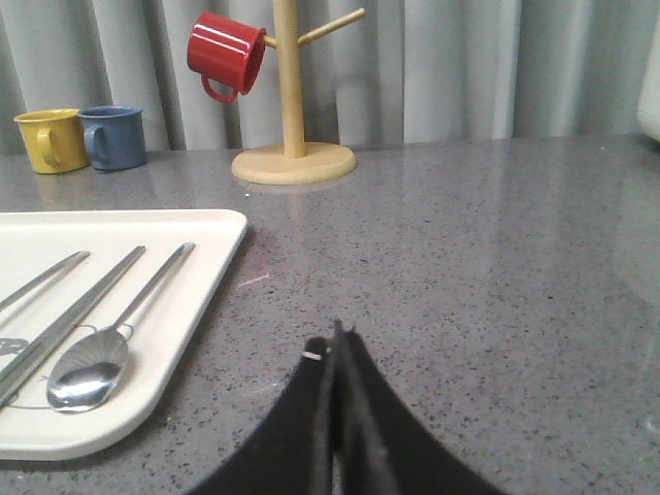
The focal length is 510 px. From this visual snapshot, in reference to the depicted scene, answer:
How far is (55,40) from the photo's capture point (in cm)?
67.3

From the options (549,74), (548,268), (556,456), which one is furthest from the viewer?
(549,74)

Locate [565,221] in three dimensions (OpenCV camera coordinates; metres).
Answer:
(0.198, -0.012, 0.423)

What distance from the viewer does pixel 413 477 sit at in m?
0.063

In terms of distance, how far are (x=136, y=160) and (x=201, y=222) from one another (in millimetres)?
249

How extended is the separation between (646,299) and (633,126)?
1.522ft

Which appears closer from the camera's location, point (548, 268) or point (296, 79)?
point (548, 268)

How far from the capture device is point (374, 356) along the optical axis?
0.269m

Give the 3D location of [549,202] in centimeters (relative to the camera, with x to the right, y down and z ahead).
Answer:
(20.1, -3.0, 46.3)

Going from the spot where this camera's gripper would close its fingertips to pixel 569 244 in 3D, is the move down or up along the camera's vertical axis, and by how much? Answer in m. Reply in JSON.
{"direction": "up", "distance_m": 0.025}

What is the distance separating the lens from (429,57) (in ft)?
2.102

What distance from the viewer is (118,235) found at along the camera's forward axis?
431 mm

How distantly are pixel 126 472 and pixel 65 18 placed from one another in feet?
2.122

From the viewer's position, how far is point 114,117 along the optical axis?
603 mm

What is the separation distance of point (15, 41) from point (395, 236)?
22.97 inches

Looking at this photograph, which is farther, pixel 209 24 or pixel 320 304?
pixel 209 24

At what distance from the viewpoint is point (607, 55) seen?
65.8cm

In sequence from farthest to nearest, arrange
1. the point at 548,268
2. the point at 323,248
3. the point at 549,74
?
the point at 549,74 → the point at 323,248 → the point at 548,268

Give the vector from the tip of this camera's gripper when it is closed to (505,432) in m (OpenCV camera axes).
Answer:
(0.073, 0.052, 0.101)

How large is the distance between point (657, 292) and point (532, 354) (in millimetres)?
111

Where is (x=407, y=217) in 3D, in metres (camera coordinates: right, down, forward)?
(0.072, -0.016, 0.447)

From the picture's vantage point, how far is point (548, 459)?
8.03 inches

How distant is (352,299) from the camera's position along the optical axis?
0.323m

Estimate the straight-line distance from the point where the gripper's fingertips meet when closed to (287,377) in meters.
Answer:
0.148

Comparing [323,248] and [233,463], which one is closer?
[233,463]

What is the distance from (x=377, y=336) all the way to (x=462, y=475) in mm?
224

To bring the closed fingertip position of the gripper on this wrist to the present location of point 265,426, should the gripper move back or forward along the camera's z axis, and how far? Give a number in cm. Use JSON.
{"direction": "back", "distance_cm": 3.9}
